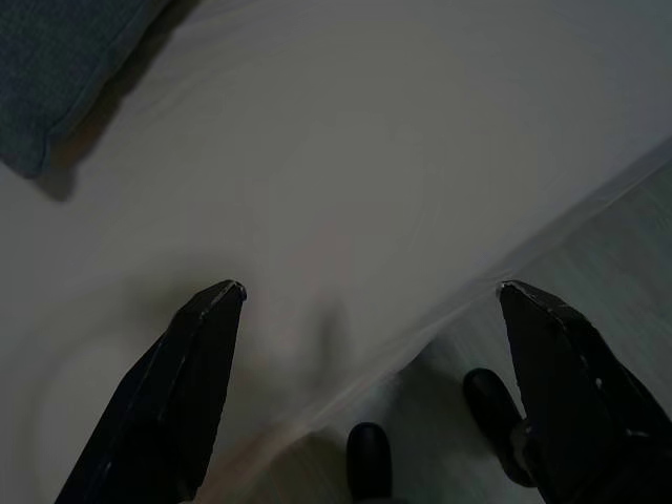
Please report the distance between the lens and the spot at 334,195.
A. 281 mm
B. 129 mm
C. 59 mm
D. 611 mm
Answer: A
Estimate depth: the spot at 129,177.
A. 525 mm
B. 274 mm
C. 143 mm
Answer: B
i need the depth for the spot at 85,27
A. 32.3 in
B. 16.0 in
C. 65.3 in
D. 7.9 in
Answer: D
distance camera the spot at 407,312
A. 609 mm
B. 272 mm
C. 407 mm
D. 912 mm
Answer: B
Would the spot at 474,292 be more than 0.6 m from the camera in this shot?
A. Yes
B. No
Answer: B
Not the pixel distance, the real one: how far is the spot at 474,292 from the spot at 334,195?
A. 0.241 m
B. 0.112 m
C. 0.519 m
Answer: B
